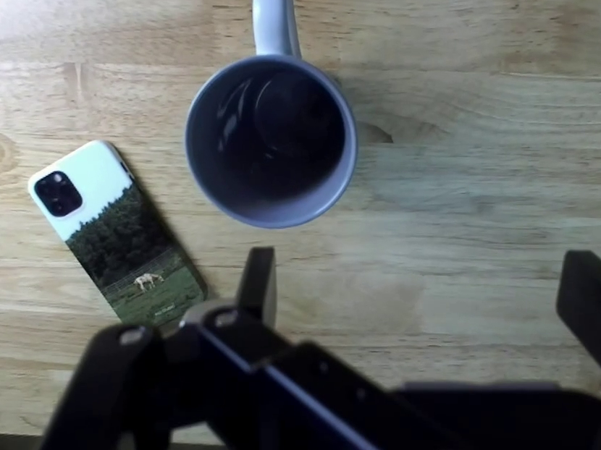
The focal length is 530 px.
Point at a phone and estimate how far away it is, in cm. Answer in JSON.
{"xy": [120, 238], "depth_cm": 40.3}
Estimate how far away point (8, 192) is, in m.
0.407
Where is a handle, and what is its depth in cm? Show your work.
Pixel: (274, 19)
Endpoints: (253, 22), (294, 16)
Span in the image = √((294 − 253)² + (22 − 16)²) = 41 px
True span ≈ 2.1 cm
Distance = focal length × true span / span in the image = 530 × 2.1 / 41 = 27.1 cm
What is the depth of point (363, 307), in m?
0.421
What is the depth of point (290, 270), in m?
0.414
